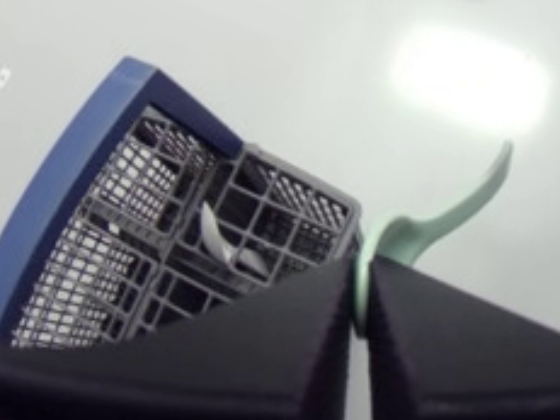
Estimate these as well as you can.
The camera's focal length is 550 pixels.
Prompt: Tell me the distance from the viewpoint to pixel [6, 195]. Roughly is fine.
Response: 0.43 m

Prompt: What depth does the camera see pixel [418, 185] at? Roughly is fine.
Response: 0.36 m

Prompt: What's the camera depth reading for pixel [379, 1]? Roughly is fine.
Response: 0.40 m

